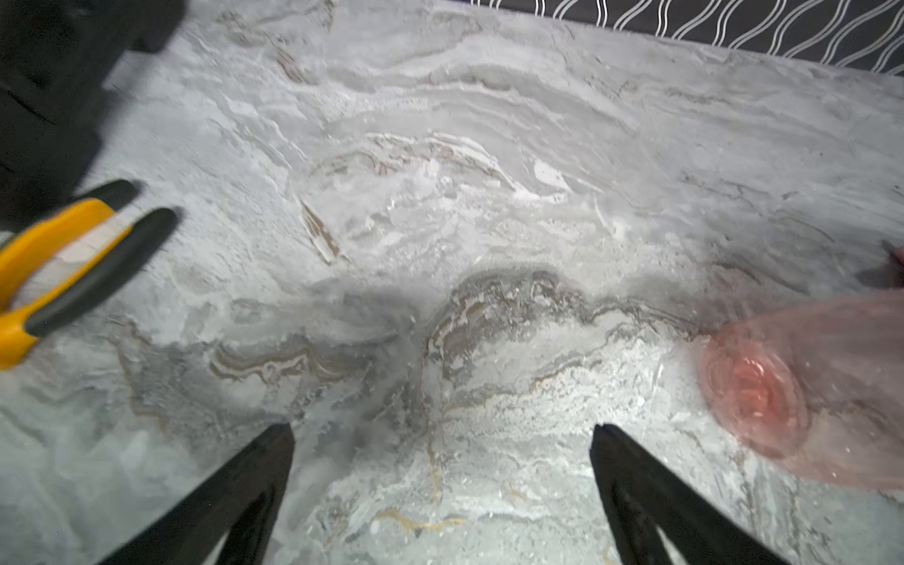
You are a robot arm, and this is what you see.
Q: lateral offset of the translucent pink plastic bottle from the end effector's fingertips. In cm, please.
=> 25.0 cm right
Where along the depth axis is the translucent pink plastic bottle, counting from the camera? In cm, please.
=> 22.1 cm
